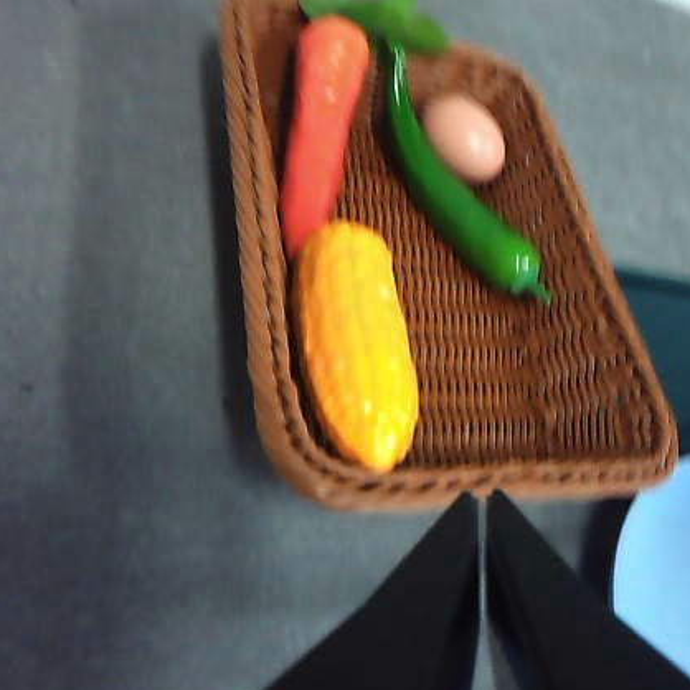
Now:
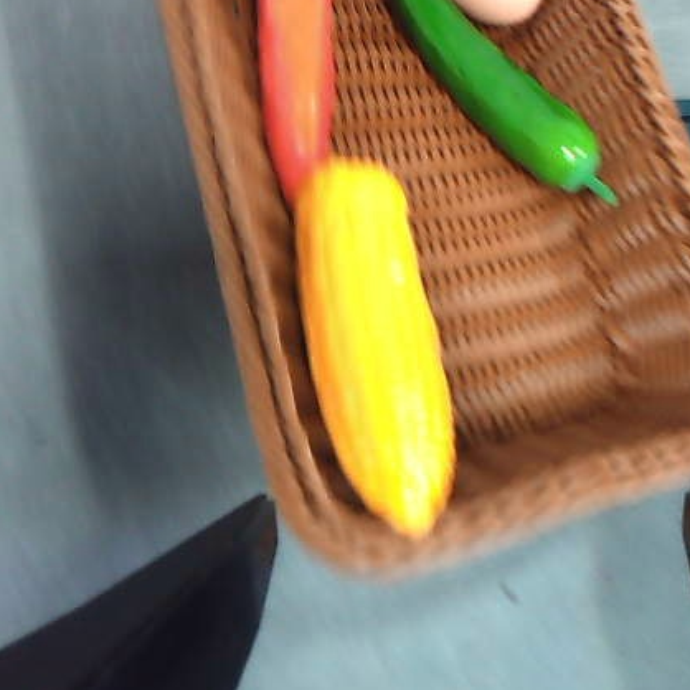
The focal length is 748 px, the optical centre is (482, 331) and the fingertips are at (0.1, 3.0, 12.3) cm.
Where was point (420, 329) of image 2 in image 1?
[398, 330]
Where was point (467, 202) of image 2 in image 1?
[432, 290]
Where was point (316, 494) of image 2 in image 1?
[298, 426]
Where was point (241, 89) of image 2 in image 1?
[270, 171]
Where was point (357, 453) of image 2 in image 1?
[339, 405]
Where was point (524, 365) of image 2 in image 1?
[468, 419]
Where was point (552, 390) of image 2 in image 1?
[488, 444]
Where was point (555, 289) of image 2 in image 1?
[498, 369]
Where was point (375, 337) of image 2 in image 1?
[364, 328]
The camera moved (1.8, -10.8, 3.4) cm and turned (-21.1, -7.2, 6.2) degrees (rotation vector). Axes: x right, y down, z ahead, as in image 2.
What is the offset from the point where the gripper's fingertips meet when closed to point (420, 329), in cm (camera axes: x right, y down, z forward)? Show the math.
In image 1: (398, 330)
Lens distortion: small
Without the rotation = (398, 330) rotated by (21.1, 7.2, -6.2) degrees = (475, 47)
Disparity in y = 47 - 329 = -282 px
Pixels from centre = 47 - 331 = -284 px
Depth = (focal length * move down - pixels from centre * move ahead) / disparity = (748 * (-10.8) - (-284) * 3.4) / (-282) = (-8078.4 - (-965.6)) / (-282) = -7112.8 / (-282) = 25.2 cm
Right of the camera = (x - centre x) * depth / focal length = (420 - 482) * 25.2 / 748 = -2.1 cm
Down from the camera = (y - centre y) * depth / focal length = (329 - 331) * 25.2 / 748 = -0.1 cm
From the fingertips = (right, down, depth) - fingertips = (-2.1, -0.1, 25.2) - (0.1, 3.0, 12.3) = (-2.2, -3.1, 12.9) cm
Would the fingertips close on that exact spot? no
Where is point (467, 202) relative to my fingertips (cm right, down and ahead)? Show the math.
In image 1: (432, 290)
Lens distortion: small
Without the rotation = (432, 290) rotated by (21.1, 7.2, -6.2) degrees = (506, -4)
Disparity in y = -4 - 202 = -206 px
Pixels from centre = -4 - 331 = -335 px
Depth = (focal length * move down - pixels from centre * move ahead) / disparity = (748 * (-10.8) - (-335) * 3.4) / (-206) = (-8078.4 - (-1139)) / (-206) = -6939.4 / (-206) = 33.7 cm
Right of the camera = (x - centre x) * depth / focal length = (467 - 482) * 33.7 / 748 = -0.7 cm
Down from the camera = (y - centre y) * depth / focal length = (202 - 331) * 33.7 / 748 = -5.8 cm
From the fingertips = (right, down, depth) - fingertips = (-0.7, -5.8, 33.7) - (0.1, 3.0, 12.3) = (-0.8, -8.8, 21.4) cm
Would the fingertips close on that exact spot? no
